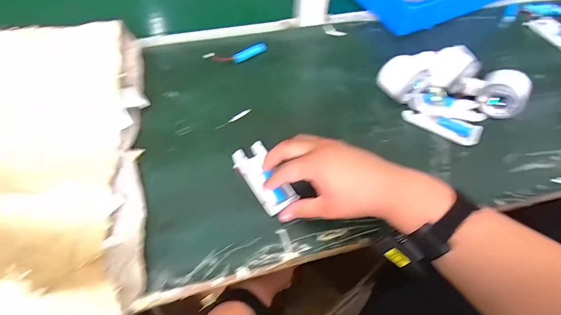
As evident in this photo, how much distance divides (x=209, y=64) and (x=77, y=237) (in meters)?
0.318

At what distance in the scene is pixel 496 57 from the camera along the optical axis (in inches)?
25.24

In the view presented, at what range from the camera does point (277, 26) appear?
2.113 feet

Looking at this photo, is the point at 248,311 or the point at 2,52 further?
the point at 2,52

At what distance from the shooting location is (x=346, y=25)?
0.655 meters

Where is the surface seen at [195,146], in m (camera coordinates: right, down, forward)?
(-0.121, -0.016, 0.505)

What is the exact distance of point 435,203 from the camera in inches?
14.04

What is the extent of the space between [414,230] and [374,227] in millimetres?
68

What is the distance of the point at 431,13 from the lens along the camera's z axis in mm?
644

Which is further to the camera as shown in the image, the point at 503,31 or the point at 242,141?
the point at 503,31

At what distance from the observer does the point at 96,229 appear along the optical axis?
40.7cm

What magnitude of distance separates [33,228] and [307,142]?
31.3 cm

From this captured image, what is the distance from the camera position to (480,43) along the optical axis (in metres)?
0.660

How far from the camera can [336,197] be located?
390mm

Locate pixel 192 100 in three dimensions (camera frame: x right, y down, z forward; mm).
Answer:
(-135, -88, 541)

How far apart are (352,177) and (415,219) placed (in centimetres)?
7.7

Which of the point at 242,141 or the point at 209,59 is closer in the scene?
the point at 242,141

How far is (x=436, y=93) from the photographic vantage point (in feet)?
1.741

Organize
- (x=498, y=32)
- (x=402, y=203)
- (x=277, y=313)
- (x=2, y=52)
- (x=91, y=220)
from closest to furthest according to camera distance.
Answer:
(x=402, y=203) → (x=91, y=220) → (x=2, y=52) → (x=498, y=32) → (x=277, y=313)

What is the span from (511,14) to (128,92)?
28.60 inches

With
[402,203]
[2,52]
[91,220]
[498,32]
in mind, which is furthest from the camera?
[498,32]

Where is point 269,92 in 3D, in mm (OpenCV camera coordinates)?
(-18, -104, 566)

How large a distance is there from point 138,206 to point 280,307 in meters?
0.713
